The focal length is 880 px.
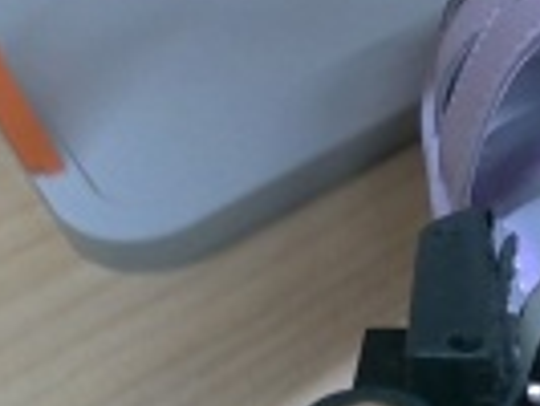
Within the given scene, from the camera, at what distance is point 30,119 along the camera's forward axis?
0.671 feet

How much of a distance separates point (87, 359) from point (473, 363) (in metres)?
0.13

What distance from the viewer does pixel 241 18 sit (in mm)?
238

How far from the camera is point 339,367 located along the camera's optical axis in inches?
7.20

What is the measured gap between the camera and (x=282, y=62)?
0.743ft

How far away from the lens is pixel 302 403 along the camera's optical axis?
0.18 m

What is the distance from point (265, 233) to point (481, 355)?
0.13 metres

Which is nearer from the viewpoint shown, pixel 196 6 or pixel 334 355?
pixel 334 355

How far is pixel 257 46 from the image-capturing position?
231 millimetres

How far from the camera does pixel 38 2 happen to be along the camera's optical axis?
249 millimetres

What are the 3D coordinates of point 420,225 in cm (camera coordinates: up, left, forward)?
(-0.5, -3.5, 20.1)

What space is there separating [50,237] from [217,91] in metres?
0.05

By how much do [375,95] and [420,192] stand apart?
27 millimetres

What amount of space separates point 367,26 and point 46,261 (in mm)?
97

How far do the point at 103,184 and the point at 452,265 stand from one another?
0.424 ft

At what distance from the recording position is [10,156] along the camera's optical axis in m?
0.23

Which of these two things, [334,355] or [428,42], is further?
[428,42]

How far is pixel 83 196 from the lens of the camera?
20.4 cm

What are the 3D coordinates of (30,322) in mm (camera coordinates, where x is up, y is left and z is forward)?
(-25, 49, 199)

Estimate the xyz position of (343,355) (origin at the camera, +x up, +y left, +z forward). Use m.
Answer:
(-0.032, -0.016, 0.185)
